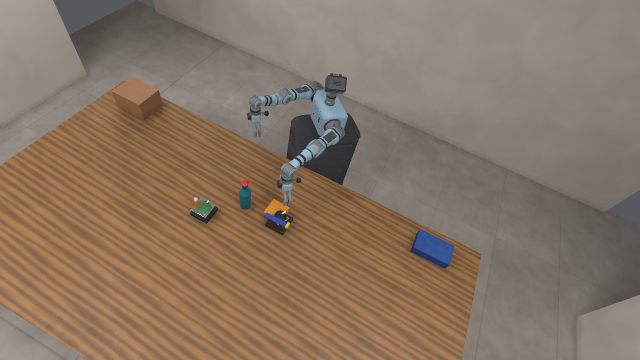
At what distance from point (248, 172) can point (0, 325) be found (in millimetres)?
1847

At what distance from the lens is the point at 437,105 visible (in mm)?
3587

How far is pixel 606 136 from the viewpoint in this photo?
306.9 centimetres

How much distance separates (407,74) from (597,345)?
2.728m

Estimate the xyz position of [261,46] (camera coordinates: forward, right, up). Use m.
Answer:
(4.054, -0.687, 1.568)

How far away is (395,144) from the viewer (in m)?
3.703

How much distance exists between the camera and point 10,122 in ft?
10.117

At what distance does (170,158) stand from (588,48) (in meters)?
3.183

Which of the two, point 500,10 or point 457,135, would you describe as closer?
point 500,10

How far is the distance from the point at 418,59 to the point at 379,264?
87.45 inches

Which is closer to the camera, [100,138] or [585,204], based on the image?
[100,138]

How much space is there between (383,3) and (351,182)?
5.405 ft

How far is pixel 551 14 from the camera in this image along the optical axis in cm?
262.4

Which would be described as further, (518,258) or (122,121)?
(518,258)

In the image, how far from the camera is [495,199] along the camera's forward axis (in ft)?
11.401

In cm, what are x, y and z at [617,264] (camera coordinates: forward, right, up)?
(324.7, 279.9, -79.5)

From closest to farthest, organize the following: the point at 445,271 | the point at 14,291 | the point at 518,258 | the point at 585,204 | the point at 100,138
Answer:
the point at 14,291 < the point at 445,271 < the point at 100,138 < the point at 518,258 < the point at 585,204

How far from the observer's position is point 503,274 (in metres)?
2.988

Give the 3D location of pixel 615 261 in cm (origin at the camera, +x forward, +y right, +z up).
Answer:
(326.3, 279.4, -77.1)

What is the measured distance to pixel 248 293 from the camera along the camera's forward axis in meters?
1.757

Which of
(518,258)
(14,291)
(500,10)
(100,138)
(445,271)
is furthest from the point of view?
(518,258)

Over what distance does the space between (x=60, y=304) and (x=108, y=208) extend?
0.521 metres

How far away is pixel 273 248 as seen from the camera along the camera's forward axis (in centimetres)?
192.1
